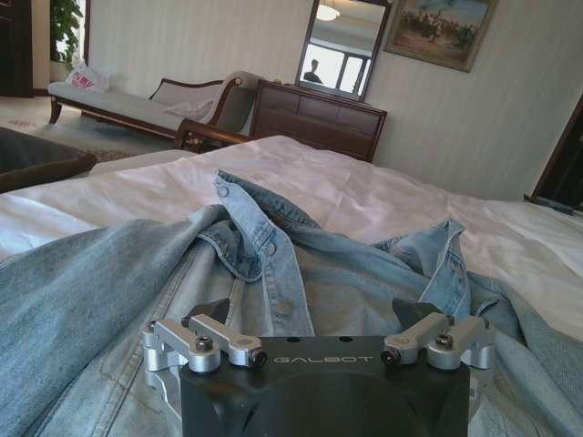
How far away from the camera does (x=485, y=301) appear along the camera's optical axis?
502mm

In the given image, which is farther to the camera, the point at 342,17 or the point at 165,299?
the point at 342,17

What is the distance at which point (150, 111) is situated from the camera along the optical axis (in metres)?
3.28

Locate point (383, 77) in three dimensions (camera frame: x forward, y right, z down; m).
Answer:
(3.469, 0.884, -1.413)

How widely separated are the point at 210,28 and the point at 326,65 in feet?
4.16

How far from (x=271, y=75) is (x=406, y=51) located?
1.34 metres

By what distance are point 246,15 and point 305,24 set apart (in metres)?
0.61

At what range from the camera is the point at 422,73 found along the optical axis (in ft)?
11.12

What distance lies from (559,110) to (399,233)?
343.6 cm

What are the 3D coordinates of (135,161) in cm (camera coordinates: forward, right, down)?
(147.7, -65.1, -25.5)

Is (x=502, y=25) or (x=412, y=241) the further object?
(x=502, y=25)

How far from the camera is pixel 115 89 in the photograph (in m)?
3.92

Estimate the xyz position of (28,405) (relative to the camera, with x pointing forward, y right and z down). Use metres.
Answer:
(0.252, -0.187, 0.129)

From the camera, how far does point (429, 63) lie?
3.35 meters

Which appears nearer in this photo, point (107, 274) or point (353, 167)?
point (107, 274)

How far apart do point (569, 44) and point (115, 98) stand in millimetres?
4130

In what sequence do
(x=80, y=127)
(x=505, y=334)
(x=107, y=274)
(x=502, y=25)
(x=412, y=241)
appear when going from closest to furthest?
(x=107, y=274) → (x=505, y=334) → (x=412, y=241) → (x=502, y=25) → (x=80, y=127)

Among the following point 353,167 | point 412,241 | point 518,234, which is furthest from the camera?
point 353,167

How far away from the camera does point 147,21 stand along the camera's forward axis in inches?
148.83

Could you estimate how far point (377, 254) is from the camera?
24.23 inches

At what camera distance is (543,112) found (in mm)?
3275

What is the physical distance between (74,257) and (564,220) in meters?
1.50

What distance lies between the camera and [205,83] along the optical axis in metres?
3.81
